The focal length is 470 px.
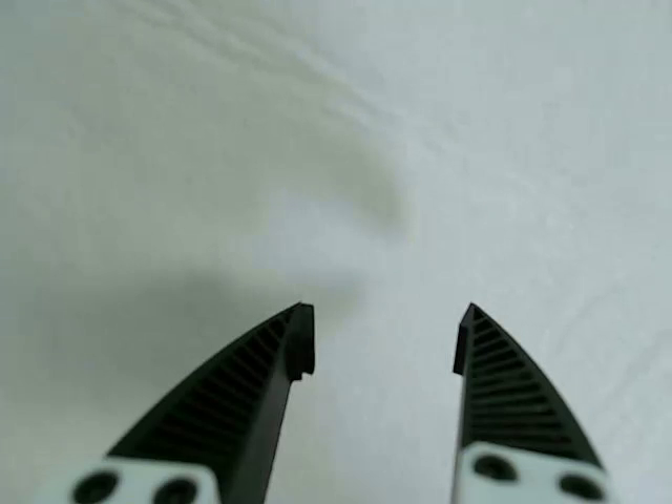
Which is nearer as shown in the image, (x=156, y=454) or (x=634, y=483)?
(x=156, y=454)

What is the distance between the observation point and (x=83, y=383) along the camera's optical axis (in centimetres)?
17.4

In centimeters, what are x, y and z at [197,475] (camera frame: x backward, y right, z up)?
(-7.4, -2.1, -3.5)

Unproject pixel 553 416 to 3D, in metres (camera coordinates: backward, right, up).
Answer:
(-0.088, 0.040, -0.030)

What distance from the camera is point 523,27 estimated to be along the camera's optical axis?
13.1 centimetres

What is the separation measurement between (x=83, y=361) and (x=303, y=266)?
89 mm

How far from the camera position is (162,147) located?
0.485ft

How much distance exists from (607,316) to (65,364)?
18.6 centimetres

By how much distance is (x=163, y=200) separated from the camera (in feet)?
0.500

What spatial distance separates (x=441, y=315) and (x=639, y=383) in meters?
0.070

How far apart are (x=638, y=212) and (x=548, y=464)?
99 millimetres

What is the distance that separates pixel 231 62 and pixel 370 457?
0.463 feet

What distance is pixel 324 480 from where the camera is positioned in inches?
6.97

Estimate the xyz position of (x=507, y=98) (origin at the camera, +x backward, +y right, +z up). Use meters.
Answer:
(-0.137, 0.049, 0.044)

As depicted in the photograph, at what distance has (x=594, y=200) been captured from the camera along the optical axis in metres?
0.142

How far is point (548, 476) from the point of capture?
0.241ft

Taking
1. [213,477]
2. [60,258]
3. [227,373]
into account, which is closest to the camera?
[213,477]

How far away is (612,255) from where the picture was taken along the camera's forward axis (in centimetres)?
14.7

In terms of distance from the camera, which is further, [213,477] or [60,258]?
[60,258]

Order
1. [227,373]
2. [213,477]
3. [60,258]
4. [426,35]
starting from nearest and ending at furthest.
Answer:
[213,477] < [227,373] < [426,35] < [60,258]

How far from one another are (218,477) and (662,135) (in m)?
0.145

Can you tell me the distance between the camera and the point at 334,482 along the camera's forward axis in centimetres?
17.7
